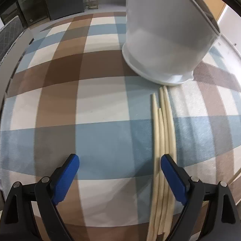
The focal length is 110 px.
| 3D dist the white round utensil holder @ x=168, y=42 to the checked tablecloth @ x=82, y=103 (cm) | 11 |
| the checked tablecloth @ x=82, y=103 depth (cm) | 13 |
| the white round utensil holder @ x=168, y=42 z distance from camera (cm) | 8 |
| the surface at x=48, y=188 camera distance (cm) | 6 |
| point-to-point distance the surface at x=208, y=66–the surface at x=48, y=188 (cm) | 32 |
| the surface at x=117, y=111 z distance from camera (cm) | 13 |
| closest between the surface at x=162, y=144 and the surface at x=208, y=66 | surface at x=162, y=144 |
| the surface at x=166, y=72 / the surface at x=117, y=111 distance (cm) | 7 |
